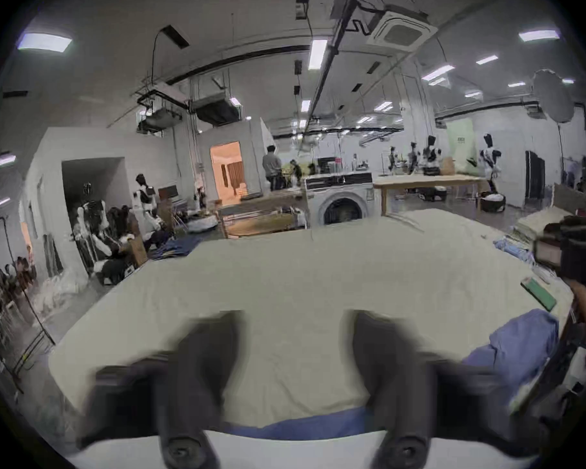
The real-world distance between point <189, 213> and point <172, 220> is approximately 2.9 feet.
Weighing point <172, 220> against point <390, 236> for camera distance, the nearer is point <390, 236>.
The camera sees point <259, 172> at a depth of 20.1 feet.
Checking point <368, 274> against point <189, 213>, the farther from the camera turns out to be point <189, 213>.
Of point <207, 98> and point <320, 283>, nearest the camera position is point <320, 283>.
